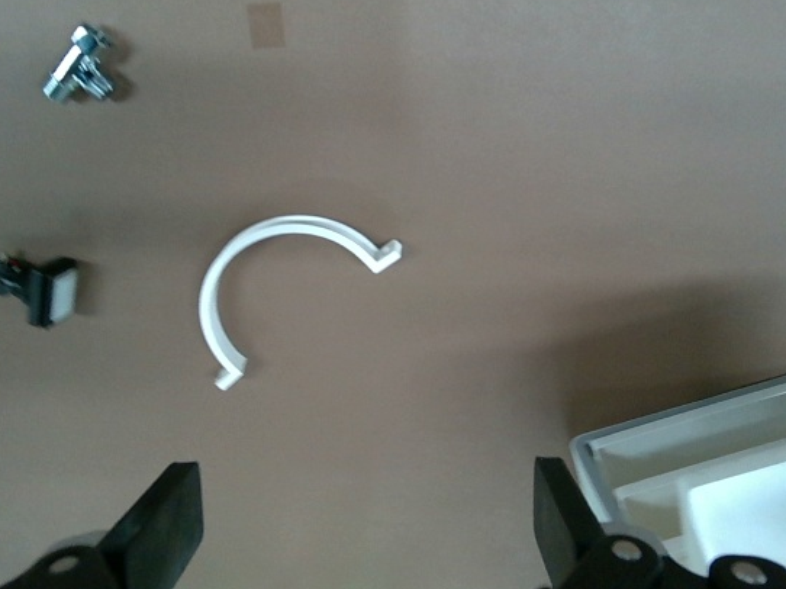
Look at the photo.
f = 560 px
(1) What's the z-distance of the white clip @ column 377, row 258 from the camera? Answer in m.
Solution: Roughly 0.452 m from the viewpoint.
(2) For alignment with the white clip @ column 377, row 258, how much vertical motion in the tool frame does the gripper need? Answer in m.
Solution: I'd say 0.035 m up.
